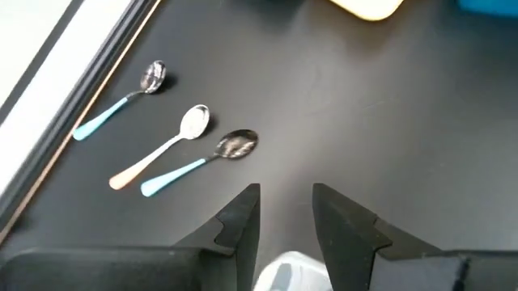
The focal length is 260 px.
With x increasing toward the image's left edge, which of the dark glossy metal spoon at <238, 142> or the silver spoon at <154, 76> has the smaller x?
A) the dark glossy metal spoon
B) the silver spoon
A
A robot computes the horizontal offset from the dark glossy metal spoon at <238, 142> to the silver spoon at <154, 76> in image pixels, with x increasing rightward. Is that offset positive or negative?
A) negative
B) positive
A
When handing tools across in bottom-to-top image order, which of the dark glossy metal spoon at <238, 142> or the silver spoon at <154, 76> passes over last?
A) the dark glossy metal spoon
B) the silver spoon
B
Zoomed in at the bottom of this image and scrolling up, which of the dark glossy metal spoon at <238, 142> or the silver spoon at <154, 76> comes into view first?
A) the dark glossy metal spoon
B) the silver spoon
A
